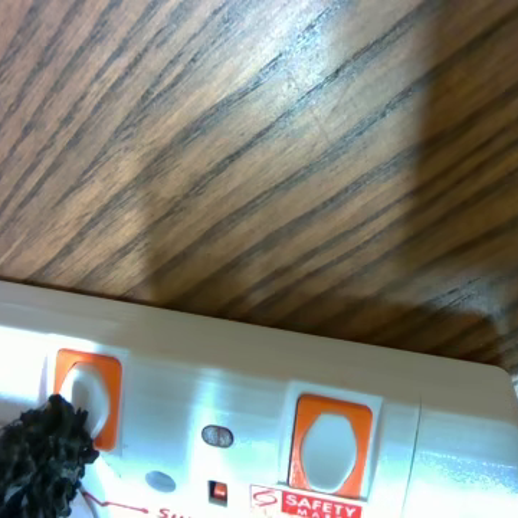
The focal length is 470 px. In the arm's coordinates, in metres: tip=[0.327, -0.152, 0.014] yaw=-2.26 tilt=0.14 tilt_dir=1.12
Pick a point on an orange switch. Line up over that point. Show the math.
Orange switch: at (331, 441)
Where the gripper would land: (316, 428)
Gap right in the image ~ 0.003 m
Gap up in the image ~ 0.001 m
Image right, in the arm's axes = (cos(yaw), sin(yaw)) = (cos(-2.26), sin(-2.26)) = (-0.636, -0.772)
Image up, in the arm's axes = (-sin(yaw), cos(yaw)) = (0.772, -0.636)
Move = gap right * image right + gap up * image up = 0.003 * (-0.636, -0.772) + 0.001 * (0.772, -0.636) = (-0.001, -0.003) m
New position = tip + move = (0.327, -0.152) + (-0.001, -0.003) = (0.326, -0.155) m
Length of the move = sqrt((-0.001)**2 + (-0.003)**2) = 0.003 m
Lined up already (within 0.02 m)? 0.003 < 0.02, so yes
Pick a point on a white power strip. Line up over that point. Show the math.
White power strip: at (193, 382)
Where the gripper would land: (316, 428)
Gap right in the image ~ -0.025 m
Gap up in the image ~ 0.009 m
Image right, in the arm's axes = (cos(yaw), sin(yaw)) = (cos(-2.26), sin(-2.26)) = (-0.636, -0.772)
Image up, in the arm's axes = (-sin(yaw), cos(yaw)) = (0.772, -0.636)
Move = gap right * image right + gap up * image up = -0.025 * (-0.636, -0.772) + 0.009 * (0.772, -0.636) = (0.023, 0.014) m
New position = tip + move = (0.327, -0.152) + (0.023, 0.014) = (0.350, -0.138) m
Length of the move = sqrt(0.023**2 + 0.014**2) = 0.027 m
Lined up already (within 0.02 m)? 0.027 >= 0.02, so no
